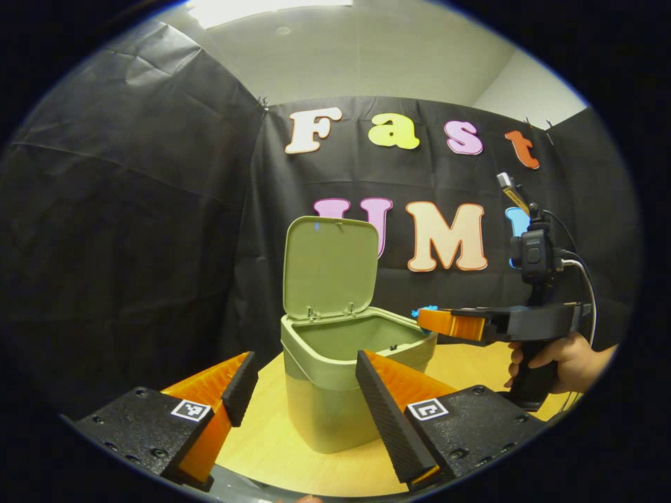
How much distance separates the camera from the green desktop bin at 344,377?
0.207 metres

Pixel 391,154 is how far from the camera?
0.813 metres

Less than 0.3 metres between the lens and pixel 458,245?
No

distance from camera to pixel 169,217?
0.454 metres

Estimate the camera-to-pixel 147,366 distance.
0.337 metres

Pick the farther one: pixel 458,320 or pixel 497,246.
Pixel 497,246

